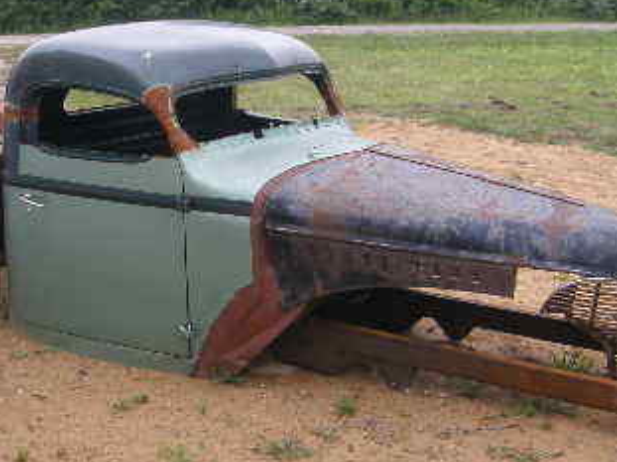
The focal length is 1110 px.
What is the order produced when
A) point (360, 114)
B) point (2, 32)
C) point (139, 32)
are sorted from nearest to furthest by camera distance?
point (139, 32) < point (360, 114) < point (2, 32)

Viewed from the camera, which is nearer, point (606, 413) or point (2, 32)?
point (606, 413)

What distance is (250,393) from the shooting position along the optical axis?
5389mm

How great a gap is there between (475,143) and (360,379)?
603 cm

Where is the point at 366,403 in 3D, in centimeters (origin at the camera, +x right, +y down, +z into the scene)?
(28, 83, 535)

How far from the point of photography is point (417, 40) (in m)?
22.5

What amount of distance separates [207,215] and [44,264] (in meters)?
1.10

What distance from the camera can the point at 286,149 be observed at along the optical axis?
5.70 meters

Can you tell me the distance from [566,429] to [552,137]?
710 centimetres

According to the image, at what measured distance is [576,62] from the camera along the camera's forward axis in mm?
18795

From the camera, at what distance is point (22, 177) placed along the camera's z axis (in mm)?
5717

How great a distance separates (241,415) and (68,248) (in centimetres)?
129

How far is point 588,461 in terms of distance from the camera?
15.7 feet

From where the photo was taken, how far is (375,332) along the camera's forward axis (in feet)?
17.9

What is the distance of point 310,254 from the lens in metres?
5.05

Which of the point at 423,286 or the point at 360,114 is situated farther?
the point at 360,114

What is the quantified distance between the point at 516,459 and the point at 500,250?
2.98 feet

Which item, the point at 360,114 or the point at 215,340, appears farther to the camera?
the point at 360,114

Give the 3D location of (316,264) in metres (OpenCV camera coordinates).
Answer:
(0.03, 0.15, 5.06)

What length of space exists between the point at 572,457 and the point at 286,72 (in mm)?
2453

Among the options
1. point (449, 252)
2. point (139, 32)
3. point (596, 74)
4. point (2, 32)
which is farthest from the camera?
point (2, 32)

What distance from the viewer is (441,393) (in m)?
5.48

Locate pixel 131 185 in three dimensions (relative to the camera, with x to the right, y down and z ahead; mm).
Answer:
(-858, -221, 5384)
